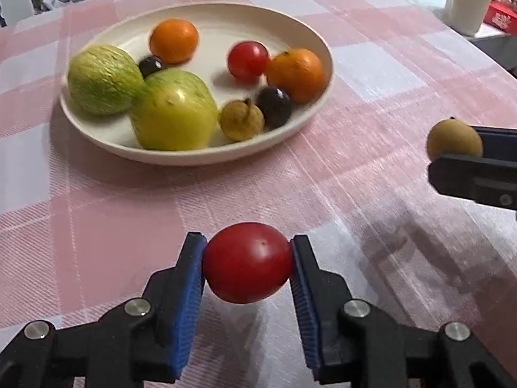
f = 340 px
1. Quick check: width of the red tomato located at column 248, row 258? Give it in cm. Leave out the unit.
3.0
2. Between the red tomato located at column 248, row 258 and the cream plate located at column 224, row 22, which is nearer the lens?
red tomato
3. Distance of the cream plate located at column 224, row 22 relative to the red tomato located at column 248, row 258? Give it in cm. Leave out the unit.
28.6
